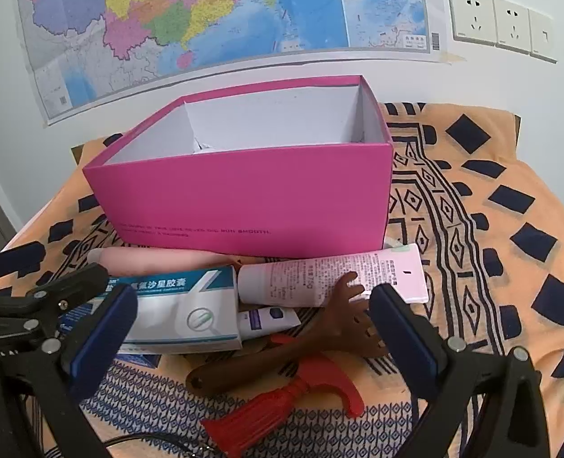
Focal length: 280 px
The front-to-back separation from the spot at pixel (x=312, y=1) back to the spot at pixel (x=202, y=142) is 15 centimeters.
The spot at pixel (x=39, y=252) sits 16 centimeters from the camera.
From where the picture was taken, the spot at pixel (x=292, y=133) is about 41 centimeters away.
In this image, the depth of the spot at pixel (x=205, y=126) is roughly 42 centimeters.
Looking through the camera, the spot at pixel (x=232, y=374) is about 16 centimeters away.
Measured point to point, the spot at pixel (x=202, y=142) and the spot at pixel (x=312, y=1) are 30 centimeters apart.
